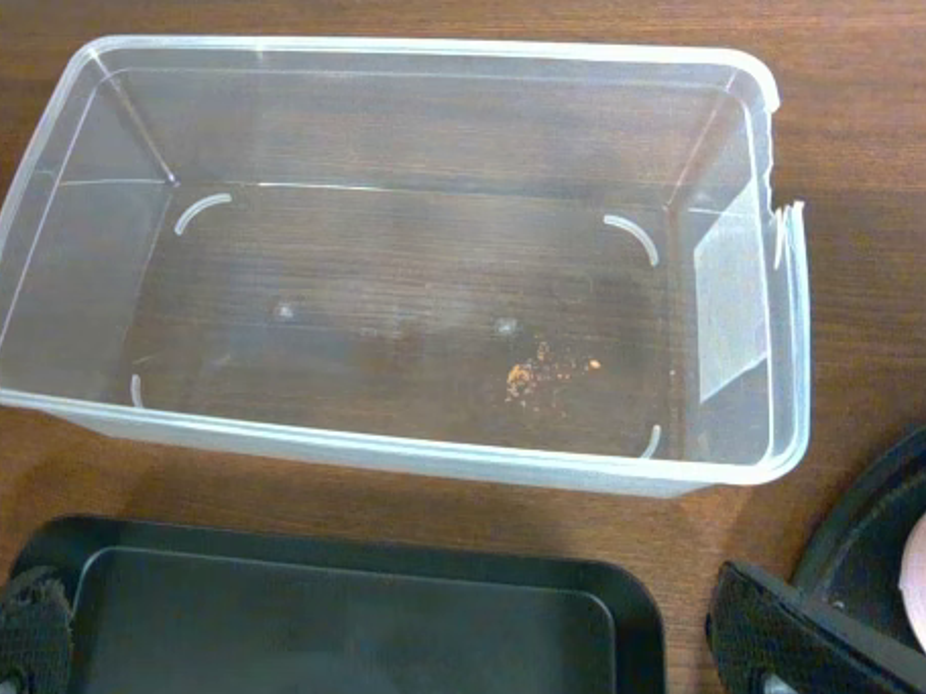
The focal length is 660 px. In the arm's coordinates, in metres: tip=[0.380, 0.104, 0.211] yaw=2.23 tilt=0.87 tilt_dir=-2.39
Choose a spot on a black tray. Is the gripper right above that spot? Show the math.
Black tray: at (251, 631)
Spot straight below the gripper: (446, 634)
Offset right in the image ≈ -0.087 m
Offset up in the image ≈ 0.000 m
Image right, in the arm's axes = (cos(yaw), sin(yaw)) = (cos(2.23), sin(2.23)) = (-0.612, 0.790)
Image up, in the arm's axes = (-sin(yaw), cos(yaw)) = (-0.790, -0.612)
Move = offset right × image right + offset up × image up = -0.087 × (-0.612, 0.790) + 0.000 × (-0.790, -0.612) = (0.053, -0.069) m
Goal = tip + move = (0.380, 0.104) + (0.053, -0.069) = (0.433, 0.035) m
Length of the move = √(0.053² + (-0.069)²) = 0.087 m
Lined up (within 0.02 m)? 0.087 ≥ 0.02, so no
